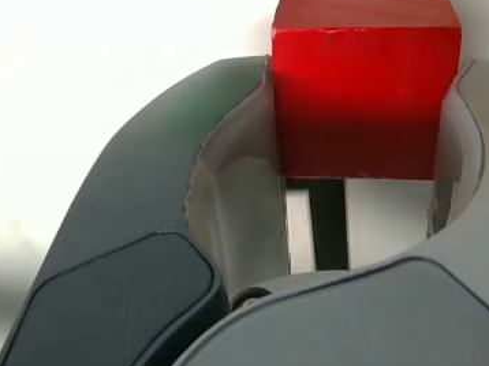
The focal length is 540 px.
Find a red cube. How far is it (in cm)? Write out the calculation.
Location: (365, 74)
Endpoints: (272, 80), (457, 74)
Span in pixels = √((457 − 272)² + (80 − 74)²) = 185 px
Actual span ≈ 3.8 cm
Depth = focal length × actual span / span in pixels = 540 × 3.8 / 185 = 11.1 cm
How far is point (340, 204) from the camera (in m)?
0.250
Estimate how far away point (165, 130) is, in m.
0.097
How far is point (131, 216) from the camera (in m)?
0.079
